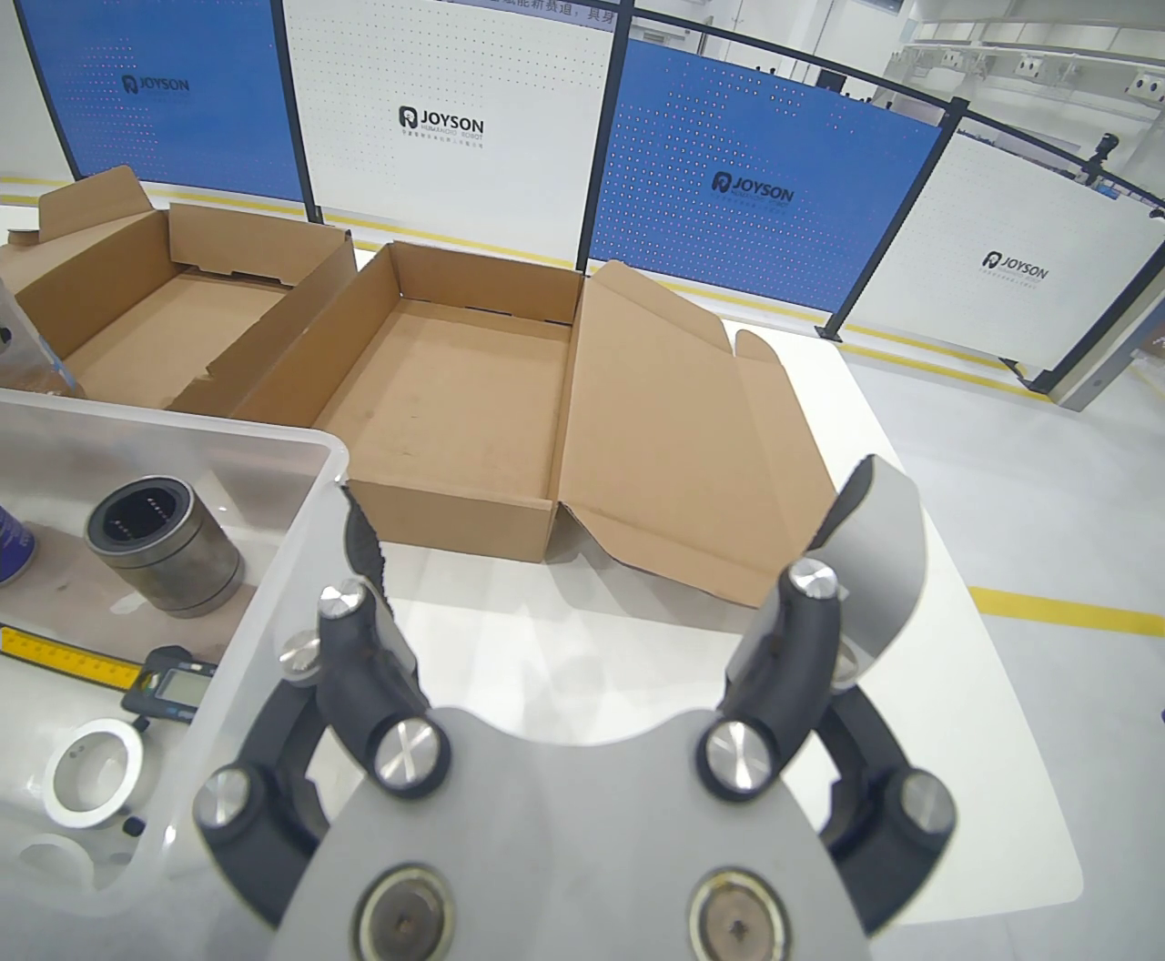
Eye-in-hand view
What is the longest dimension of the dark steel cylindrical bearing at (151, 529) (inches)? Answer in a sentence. In the real world, the longest dimension of the dark steel cylindrical bearing at (151, 529) is about 3.3 in.
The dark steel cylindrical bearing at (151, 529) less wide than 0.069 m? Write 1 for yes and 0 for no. 1
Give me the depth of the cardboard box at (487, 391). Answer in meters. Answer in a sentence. The camera is separated from the cardboard box at (487, 391) by 0.418 m.
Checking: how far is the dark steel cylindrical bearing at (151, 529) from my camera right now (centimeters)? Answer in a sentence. Looking through the camera, the dark steel cylindrical bearing at (151, 529) is about 22.2 cm away.
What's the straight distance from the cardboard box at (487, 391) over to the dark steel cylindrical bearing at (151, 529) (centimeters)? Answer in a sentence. The cardboard box at (487, 391) and the dark steel cylindrical bearing at (151, 529) sit about 26.4 cm from each other.
